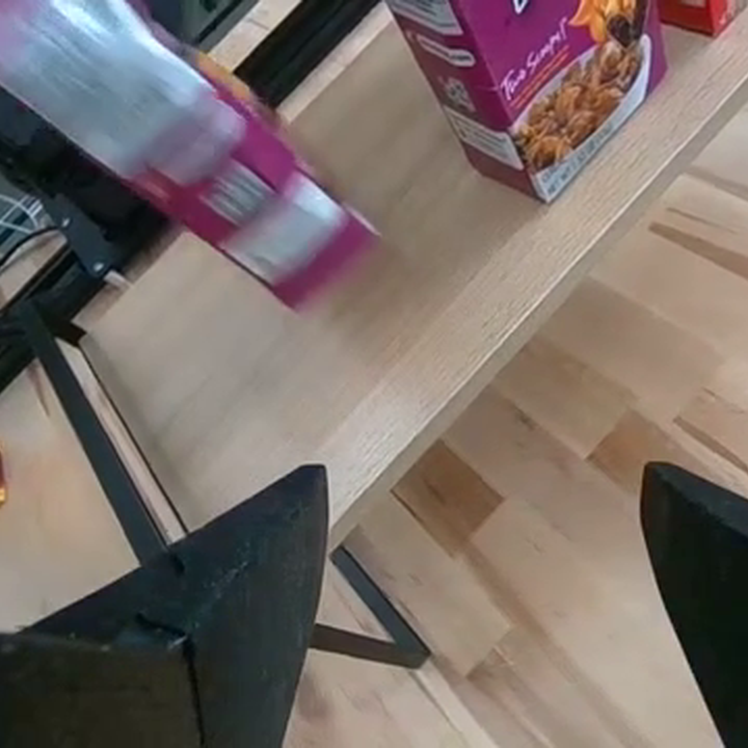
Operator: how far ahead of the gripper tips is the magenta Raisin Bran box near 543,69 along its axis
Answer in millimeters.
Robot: 146 millimeters
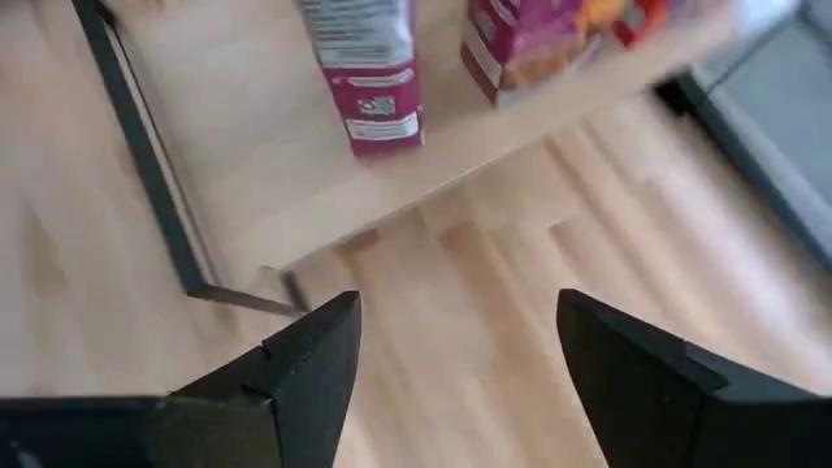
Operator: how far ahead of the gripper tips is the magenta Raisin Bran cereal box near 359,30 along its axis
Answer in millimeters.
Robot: 71 millimeters
